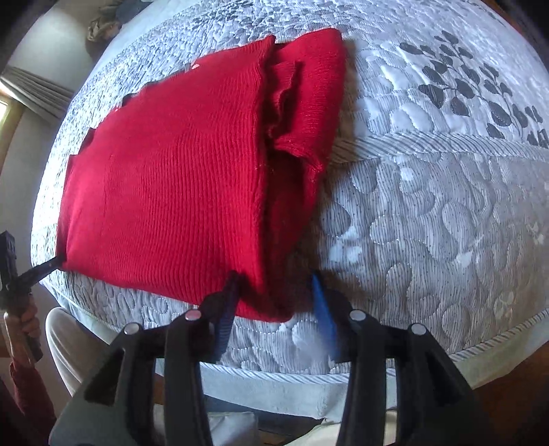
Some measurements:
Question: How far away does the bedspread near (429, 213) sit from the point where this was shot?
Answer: about 10.6 centimetres

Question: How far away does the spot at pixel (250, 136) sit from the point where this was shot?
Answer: about 12.0 centimetres

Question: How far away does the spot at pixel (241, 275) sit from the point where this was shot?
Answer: about 12.0 centimetres

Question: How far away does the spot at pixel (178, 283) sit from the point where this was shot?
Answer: about 13.0 centimetres

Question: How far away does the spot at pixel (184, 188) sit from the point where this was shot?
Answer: about 14.0 centimetres

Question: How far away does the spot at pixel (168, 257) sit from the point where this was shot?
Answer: about 13.6 centimetres

